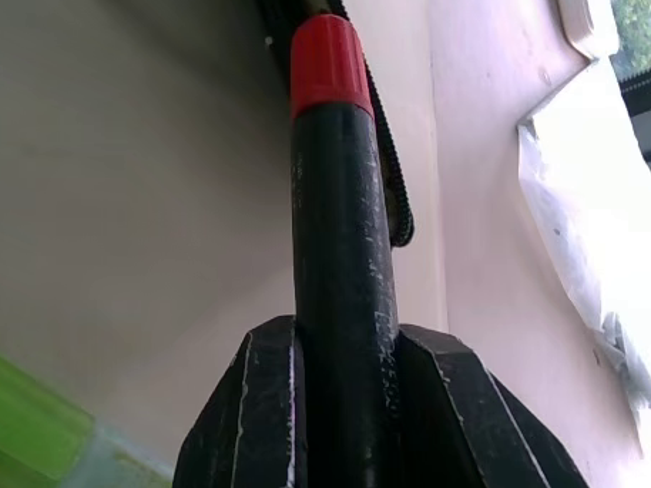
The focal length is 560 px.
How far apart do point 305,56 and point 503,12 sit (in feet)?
1.403

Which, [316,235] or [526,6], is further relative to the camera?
[526,6]

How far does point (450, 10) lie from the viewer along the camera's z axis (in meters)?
0.402

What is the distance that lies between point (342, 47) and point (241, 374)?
0.076 meters

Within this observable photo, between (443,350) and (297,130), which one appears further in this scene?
(297,130)

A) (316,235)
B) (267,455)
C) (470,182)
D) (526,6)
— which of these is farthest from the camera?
(526,6)

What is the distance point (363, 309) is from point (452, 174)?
0.278m

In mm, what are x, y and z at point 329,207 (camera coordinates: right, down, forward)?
(1, -6, 98)

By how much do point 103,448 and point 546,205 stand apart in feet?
1.087

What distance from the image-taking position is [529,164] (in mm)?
390

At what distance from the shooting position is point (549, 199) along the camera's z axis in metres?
0.389

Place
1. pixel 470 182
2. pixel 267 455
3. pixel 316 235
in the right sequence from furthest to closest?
1. pixel 470 182
2. pixel 316 235
3. pixel 267 455

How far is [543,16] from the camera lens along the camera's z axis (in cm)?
57.0

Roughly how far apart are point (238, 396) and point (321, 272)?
0.030m

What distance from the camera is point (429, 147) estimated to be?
33.7cm

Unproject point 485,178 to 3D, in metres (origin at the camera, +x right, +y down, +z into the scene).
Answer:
(0.106, -0.043, 0.381)

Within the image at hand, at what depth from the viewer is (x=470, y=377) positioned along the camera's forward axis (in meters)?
0.071

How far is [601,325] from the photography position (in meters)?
0.442

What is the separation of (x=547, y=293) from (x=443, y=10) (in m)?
0.214

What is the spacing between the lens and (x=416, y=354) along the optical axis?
0.080m

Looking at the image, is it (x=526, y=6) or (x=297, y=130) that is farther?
(x=526, y=6)

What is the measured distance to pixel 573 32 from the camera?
569 mm

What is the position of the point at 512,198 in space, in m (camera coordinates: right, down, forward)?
(0.133, -0.032, 0.408)
